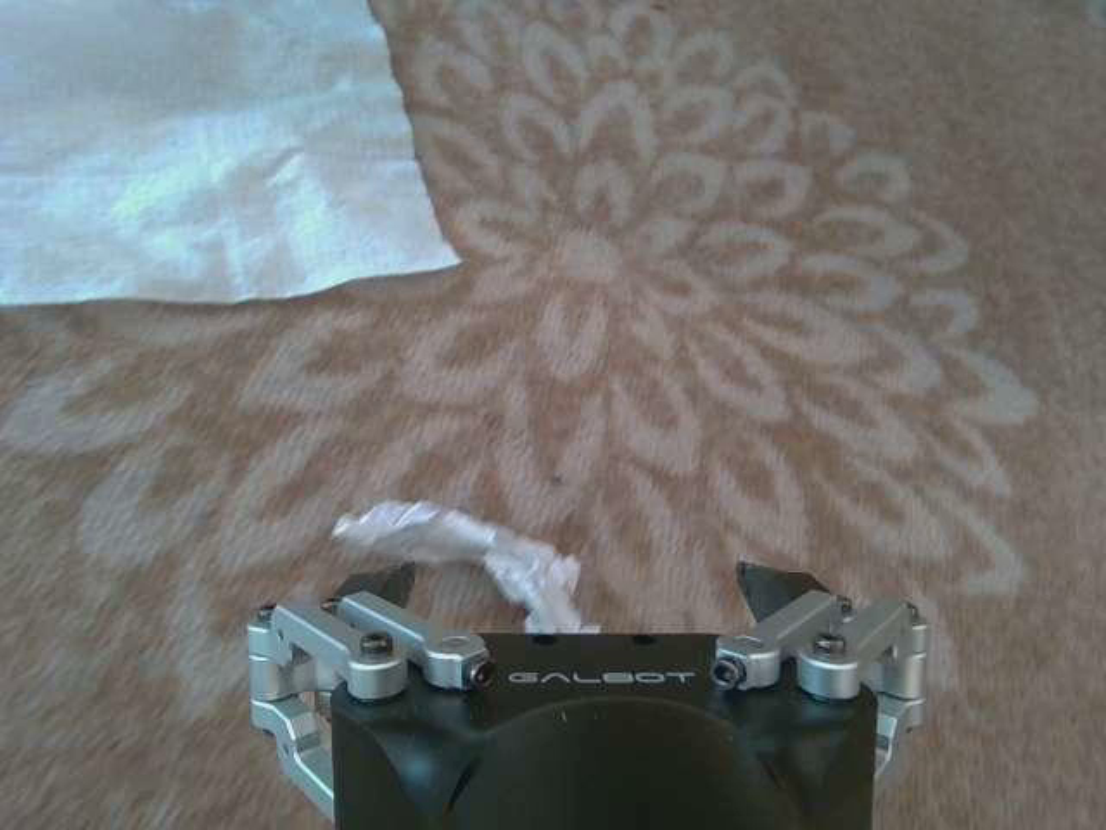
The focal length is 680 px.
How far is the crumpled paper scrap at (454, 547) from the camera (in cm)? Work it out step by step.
Actual size ≈ 8.0 cm
Edges: (371, 508), (574, 604)
Apparent size = sqrt((574 - 371)^2 + (604 - 508)^2) = 225 px
Depth = focal length * actual size / apparent size = 680 * 8.0 / 225 = 24.2 cm
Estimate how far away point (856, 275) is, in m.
0.360
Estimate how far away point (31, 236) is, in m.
0.255
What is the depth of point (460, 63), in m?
0.363
